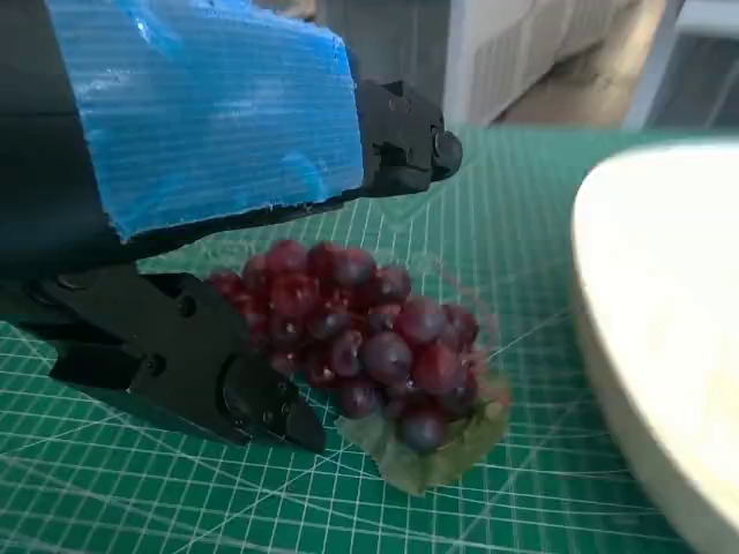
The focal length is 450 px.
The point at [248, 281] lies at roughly 20.0 centimeters from the camera.
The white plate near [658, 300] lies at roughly 23.2 centimeters from the camera.
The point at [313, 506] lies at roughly 16.8 centimeters from the camera.
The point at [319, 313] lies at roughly 18.2 centimeters from the camera.
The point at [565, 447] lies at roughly 18.1 centimeters from the camera.
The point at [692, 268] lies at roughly 24.4 centimeters from the camera.
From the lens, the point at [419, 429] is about 16.8 centimeters away.
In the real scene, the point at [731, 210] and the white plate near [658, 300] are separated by 7.0 centimeters, point to point.
